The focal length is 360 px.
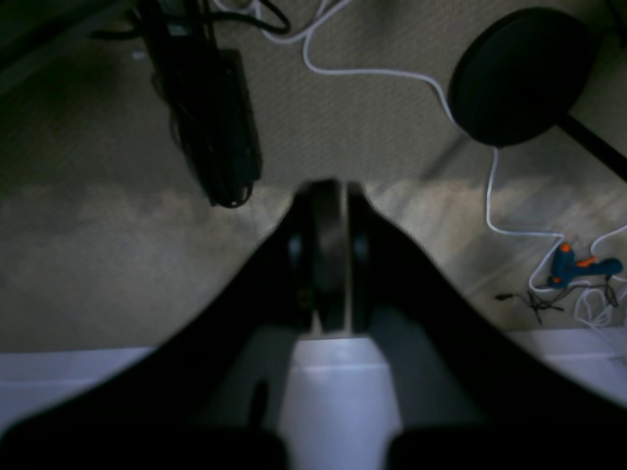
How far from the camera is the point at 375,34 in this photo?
0.269 metres

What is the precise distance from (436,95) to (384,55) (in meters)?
0.058

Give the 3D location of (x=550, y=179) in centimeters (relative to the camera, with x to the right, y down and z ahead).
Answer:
(25.4, -5.9, 36.2)

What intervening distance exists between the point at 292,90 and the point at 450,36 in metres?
0.131

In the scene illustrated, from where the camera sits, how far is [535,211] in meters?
0.388

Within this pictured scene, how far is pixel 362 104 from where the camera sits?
0.305m

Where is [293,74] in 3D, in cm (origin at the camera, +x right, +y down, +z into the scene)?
(-1.5, -12.7, 28.6)

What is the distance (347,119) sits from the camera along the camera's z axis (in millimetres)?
314

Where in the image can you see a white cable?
(358,72)

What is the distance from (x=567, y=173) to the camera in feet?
1.175

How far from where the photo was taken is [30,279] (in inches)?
16.80

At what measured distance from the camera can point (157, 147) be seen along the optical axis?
12.78 inches

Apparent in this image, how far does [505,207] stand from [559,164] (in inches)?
2.65

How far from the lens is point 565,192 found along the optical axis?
14.70 inches
